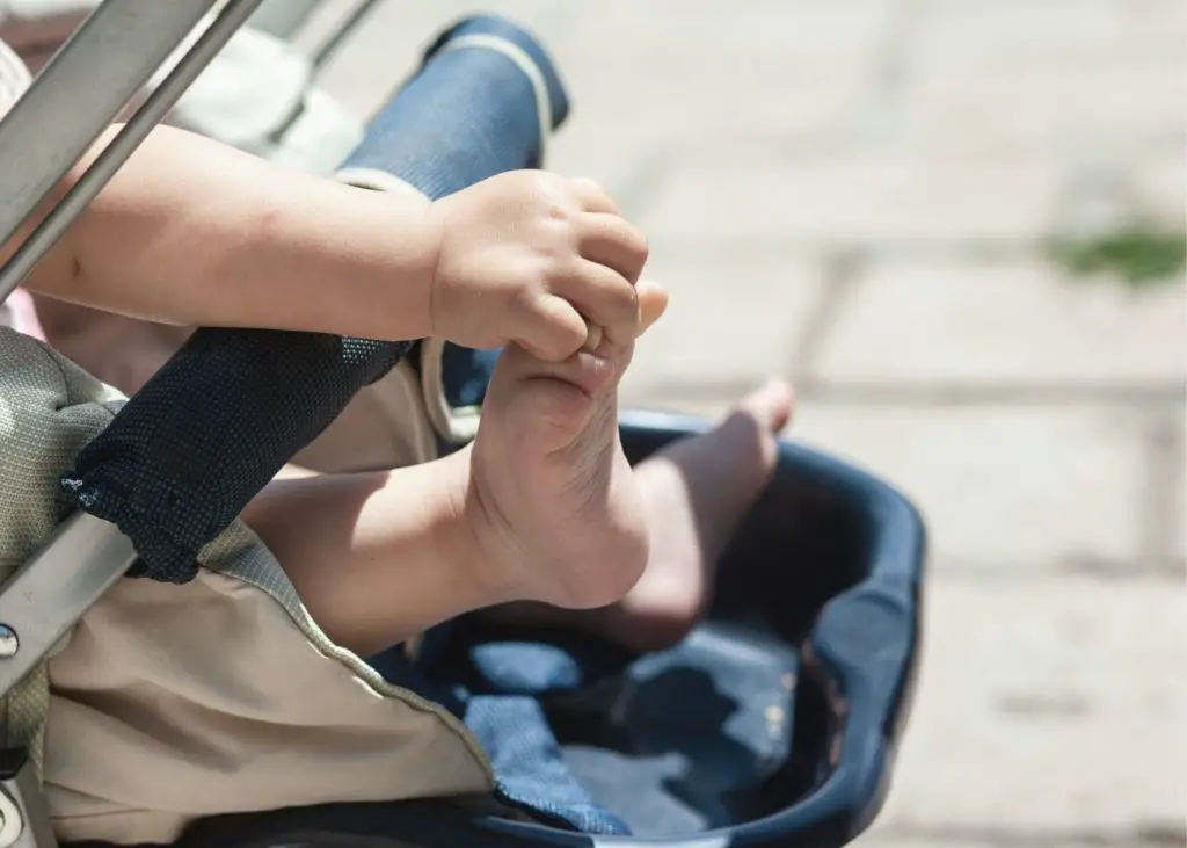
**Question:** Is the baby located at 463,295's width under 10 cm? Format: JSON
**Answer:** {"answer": false}

